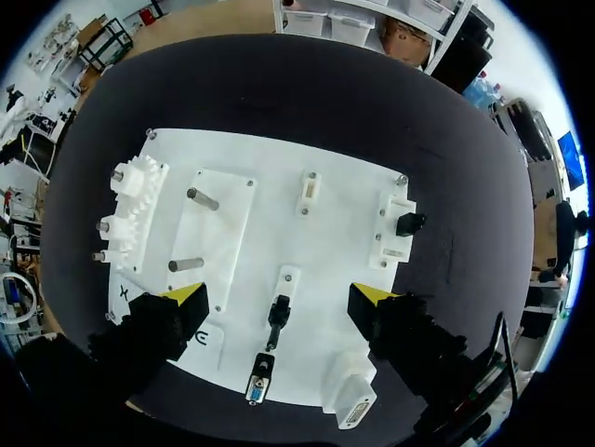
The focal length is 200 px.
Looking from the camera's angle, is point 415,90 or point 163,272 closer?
point 163,272

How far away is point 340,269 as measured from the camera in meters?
0.15

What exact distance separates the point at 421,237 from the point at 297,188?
0.444 feet

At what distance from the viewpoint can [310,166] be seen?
169mm

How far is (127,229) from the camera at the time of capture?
0.15 m

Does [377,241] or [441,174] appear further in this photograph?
[441,174]

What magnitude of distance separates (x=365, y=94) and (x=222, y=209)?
208 mm

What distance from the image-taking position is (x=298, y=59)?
201mm

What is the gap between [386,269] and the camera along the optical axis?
0.498ft

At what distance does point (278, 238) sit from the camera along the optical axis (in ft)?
0.53

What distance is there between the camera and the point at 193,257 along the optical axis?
6.06 inches

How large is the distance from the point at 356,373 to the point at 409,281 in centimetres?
10.1

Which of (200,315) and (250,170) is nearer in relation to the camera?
(200,315)

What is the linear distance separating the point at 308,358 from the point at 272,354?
3.2 cm

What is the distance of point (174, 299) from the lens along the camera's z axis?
76 mm

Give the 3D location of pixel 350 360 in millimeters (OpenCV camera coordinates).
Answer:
(54, 121, 128)

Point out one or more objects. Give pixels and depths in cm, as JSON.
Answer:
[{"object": "socket block", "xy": [390, 234], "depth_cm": 13.8}, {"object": "black Ethernet plug", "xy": [406, 224], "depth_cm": 12.1}, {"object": "USB connector", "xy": [279, 312], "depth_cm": 11.7}, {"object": "multi-pin plug", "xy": [260, 379], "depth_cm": 10.5}]

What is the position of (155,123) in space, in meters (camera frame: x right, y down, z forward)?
(-0.170, -0.123, 0.192)
